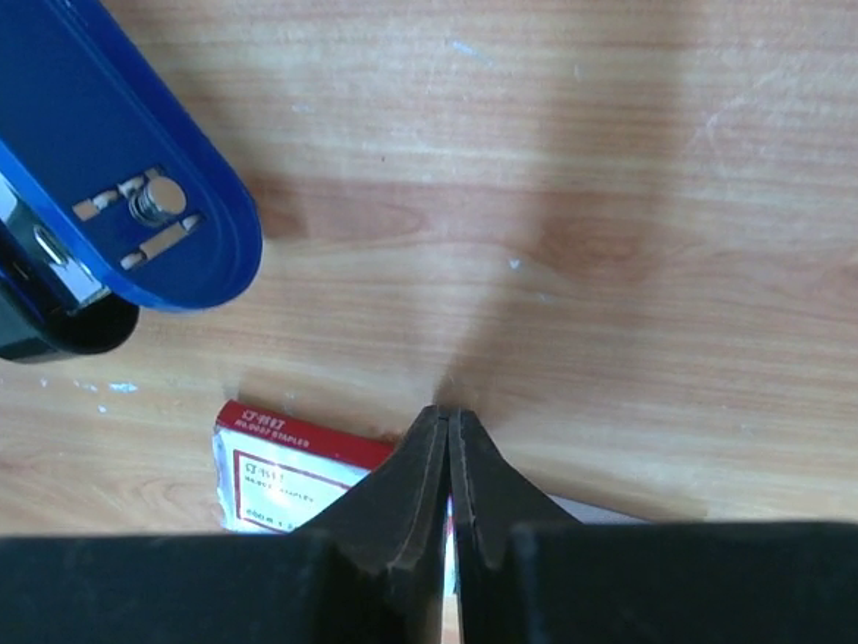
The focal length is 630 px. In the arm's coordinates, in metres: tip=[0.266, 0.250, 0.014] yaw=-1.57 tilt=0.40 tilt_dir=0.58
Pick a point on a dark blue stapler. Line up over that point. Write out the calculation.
Dark blue stapler: at (38, 182)
Spot straight below the gripper: (432, 416)
Gap right in the picture ~ -0.050 m
Gap up in the picture ~ 0.066 m
Picture right, in the arm's axes = (cos(yaw), sin(yaw)) = (cos(-1.57), sin(-1.57)) = (0.001, -1.000)
Picture up, in the arm's axes = (-sin(yaw), cos(yaw)) = (1.000, 0.001)
Move = gap right * picture right + gap up * picture up = -0.050 * (0.001, -1.000) + 0.066 * (1.000, 0.001) = (0.066, 0.050) m
Target = tip + move = (0.266, 0.250) + (0.066, 0.050) = (0.332, 0.300) m
Length of the move = sqrt(0.066**2 + 0.050**2) = 0.083 m
Lined up to begin with (within 0.02 m)? 0.083 >= 0.02, so no
